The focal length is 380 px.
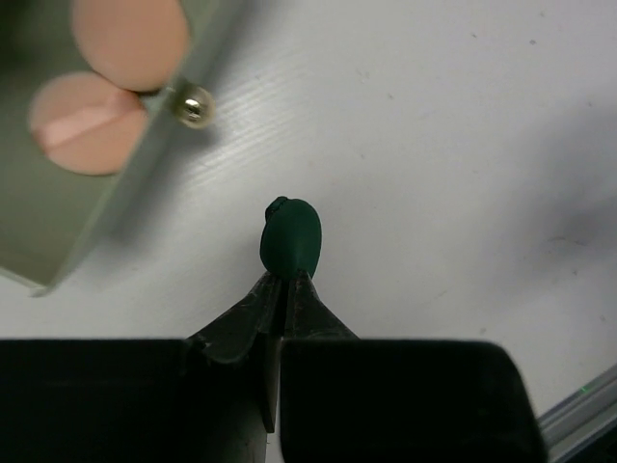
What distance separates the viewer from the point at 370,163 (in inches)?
11.01

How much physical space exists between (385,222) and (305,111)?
101 millimetres

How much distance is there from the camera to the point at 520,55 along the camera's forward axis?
0.293 m

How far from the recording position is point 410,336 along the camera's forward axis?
303 millimetres

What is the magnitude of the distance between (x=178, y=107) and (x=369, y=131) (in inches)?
5.57

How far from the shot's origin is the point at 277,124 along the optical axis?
0.263 meters

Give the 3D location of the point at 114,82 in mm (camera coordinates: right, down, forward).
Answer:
(-103, -84, 207)

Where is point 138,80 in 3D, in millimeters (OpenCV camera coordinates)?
(-90, -85, 207)

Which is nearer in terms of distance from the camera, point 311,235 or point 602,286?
point 311,235

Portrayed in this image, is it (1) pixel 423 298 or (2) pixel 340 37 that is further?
(1) pixel 423 298

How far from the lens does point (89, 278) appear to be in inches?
9.89

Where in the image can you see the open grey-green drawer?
[58,240]

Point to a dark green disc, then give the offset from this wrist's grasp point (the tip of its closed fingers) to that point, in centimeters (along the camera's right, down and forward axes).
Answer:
(291, 231), offset (0.2, -1.8, -1.3)

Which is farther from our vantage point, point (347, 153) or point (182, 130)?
point (347, 153)

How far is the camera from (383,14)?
268 millimetres

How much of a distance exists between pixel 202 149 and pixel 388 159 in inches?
5.30

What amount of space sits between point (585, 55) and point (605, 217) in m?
0.137

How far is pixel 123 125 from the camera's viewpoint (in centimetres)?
21.2

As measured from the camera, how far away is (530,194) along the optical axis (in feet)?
1.015
